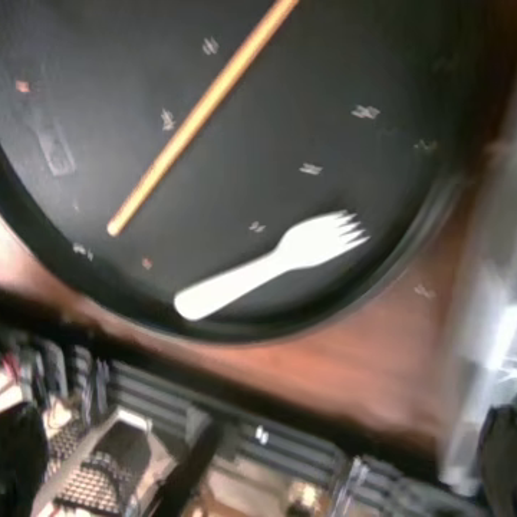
What lateral direction should the gripper take to retreat from the chopstick at pixel column 197, row 106?
Answer: Right
The chopstick at pixel column 197, row 106 stays where it is. Does the fork at pixel column 272, row 264 need to move up or down in the image to get there?
Answer: Up
